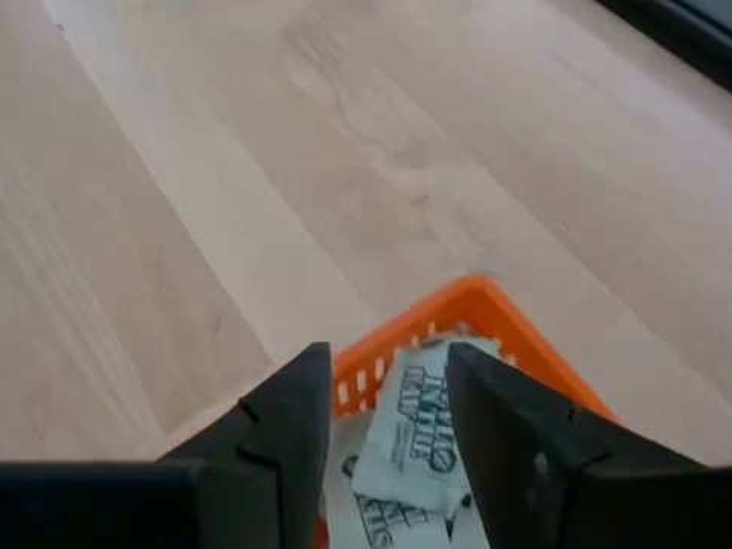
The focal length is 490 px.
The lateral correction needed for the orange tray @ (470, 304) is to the right.
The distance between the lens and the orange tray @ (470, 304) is 15.0 centimetres.
